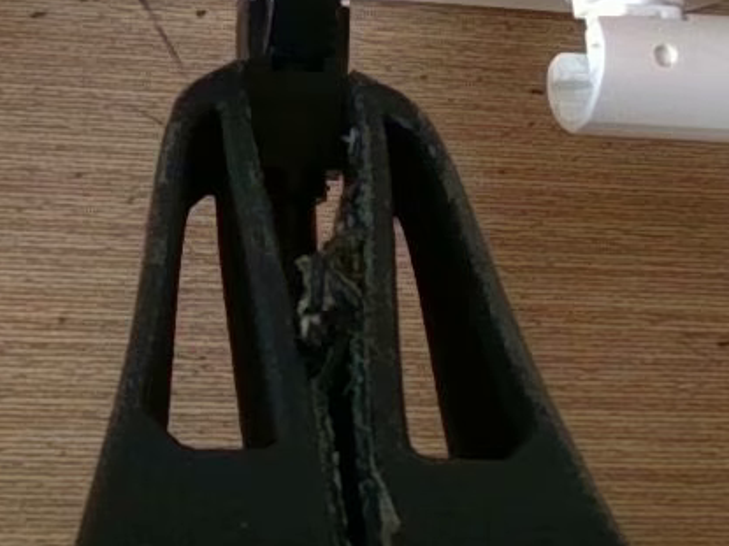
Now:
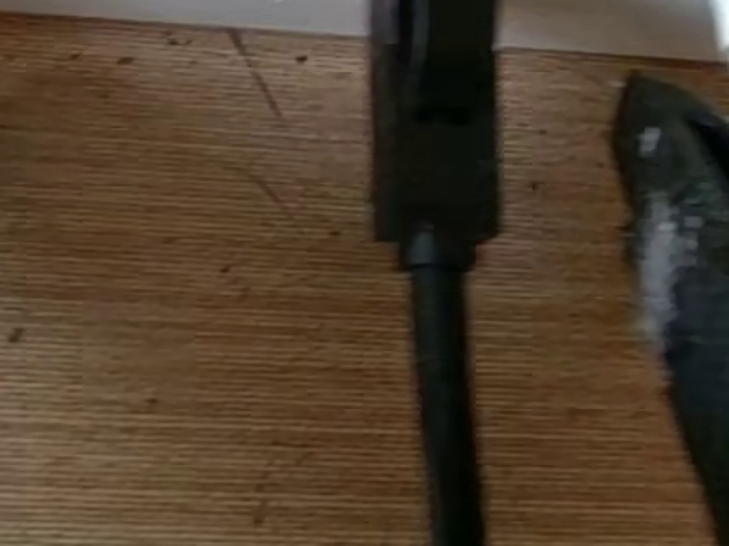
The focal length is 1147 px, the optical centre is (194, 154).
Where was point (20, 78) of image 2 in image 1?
out of view
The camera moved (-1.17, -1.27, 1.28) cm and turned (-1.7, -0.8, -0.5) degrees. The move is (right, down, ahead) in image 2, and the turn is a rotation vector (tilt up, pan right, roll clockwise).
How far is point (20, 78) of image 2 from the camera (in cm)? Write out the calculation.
In image 1: out of view, so can't triangulate
Depth by eye ≈ 14.3 cm
